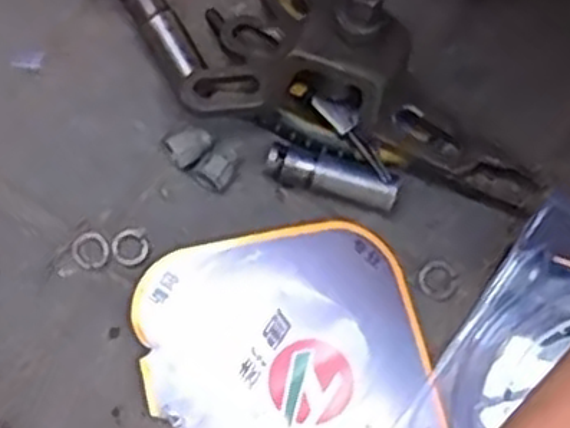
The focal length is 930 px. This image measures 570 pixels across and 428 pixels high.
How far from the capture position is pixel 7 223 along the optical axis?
1.773ft

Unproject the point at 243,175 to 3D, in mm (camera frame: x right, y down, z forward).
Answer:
(-25, -23, 563)

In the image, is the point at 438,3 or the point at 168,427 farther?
the point at 438,3

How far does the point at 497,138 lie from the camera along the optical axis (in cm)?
57.3

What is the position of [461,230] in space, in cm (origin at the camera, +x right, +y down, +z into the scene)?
(10.6, 1.0, 56.3)

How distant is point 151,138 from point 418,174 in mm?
162

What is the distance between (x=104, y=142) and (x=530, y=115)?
260 mm

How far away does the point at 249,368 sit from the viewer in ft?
1.721

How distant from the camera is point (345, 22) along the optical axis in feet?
1.578

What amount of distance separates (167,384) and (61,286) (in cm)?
8.6

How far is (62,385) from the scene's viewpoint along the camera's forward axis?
52.3 centimetres

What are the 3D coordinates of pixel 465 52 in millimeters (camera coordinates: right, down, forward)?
(112, -100, 585)

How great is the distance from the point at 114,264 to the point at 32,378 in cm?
8.0

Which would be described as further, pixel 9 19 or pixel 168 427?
pixel 9 19

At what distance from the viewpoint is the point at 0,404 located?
0.516 metres

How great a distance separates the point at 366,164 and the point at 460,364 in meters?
0.126

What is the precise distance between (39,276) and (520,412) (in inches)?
13.18

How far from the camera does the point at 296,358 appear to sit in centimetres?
52.7

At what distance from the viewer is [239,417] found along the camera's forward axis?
521mm

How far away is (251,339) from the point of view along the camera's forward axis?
0.527m

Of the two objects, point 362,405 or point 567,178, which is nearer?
point 362,405
